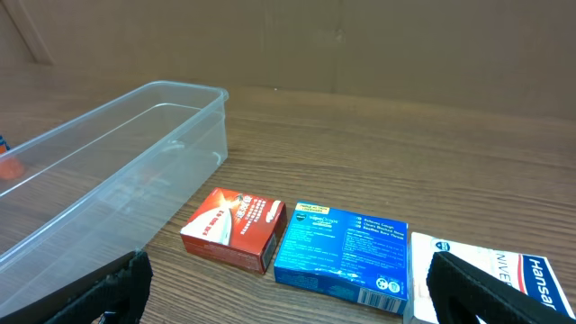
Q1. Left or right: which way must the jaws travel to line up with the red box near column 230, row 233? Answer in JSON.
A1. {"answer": "left"}

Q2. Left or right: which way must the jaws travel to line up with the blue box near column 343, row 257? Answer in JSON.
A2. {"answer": "right"}

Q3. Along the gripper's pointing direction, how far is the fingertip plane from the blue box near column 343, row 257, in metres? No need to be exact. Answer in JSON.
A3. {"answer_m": 0.12}

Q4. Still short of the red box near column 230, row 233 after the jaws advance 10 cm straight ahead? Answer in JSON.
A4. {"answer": true}

